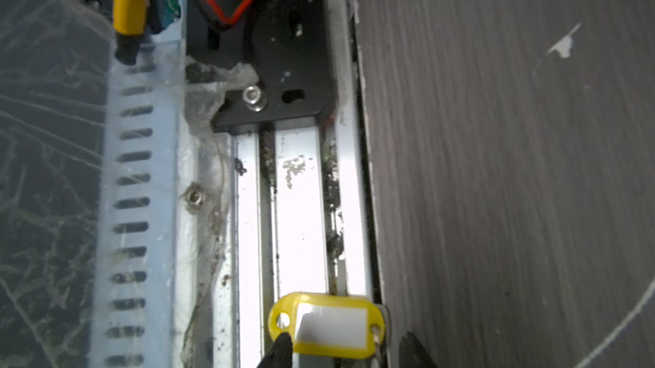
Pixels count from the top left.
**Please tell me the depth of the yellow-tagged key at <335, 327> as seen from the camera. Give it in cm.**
10.6 cm.

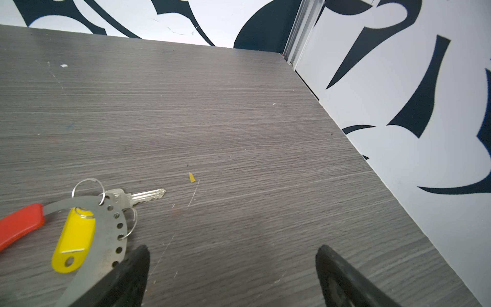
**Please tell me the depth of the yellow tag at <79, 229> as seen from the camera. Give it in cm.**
13.0 cm.

